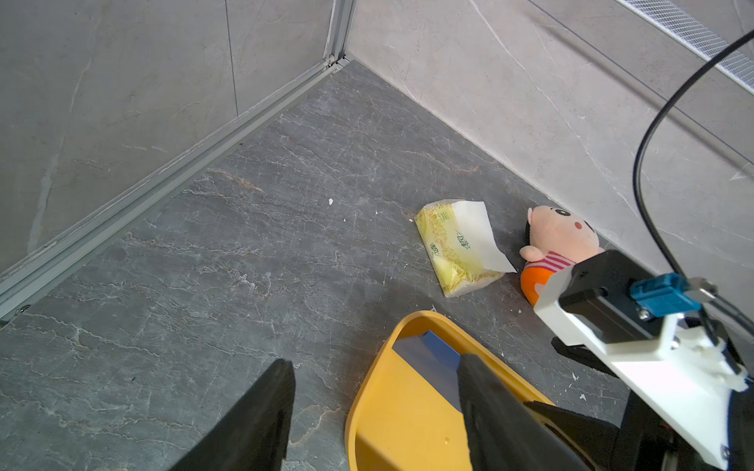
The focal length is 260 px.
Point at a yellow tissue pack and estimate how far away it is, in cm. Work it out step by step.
Position in the image: (469, 262)
Edge pixels: (445, 200), (481, 287)
Span in the image = √((481 - 445)² + (287 - 200)²) = 94 px
True span ≈ 12.7 cm
Distance from the camera = focal length · true span / span in the image = 260 · 12.7 / 94 = 35.1 cm
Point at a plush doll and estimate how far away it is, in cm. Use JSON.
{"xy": [561, 238], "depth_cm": 40.9}
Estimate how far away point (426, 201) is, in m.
0.45
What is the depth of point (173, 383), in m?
0.24
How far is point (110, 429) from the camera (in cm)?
21.7
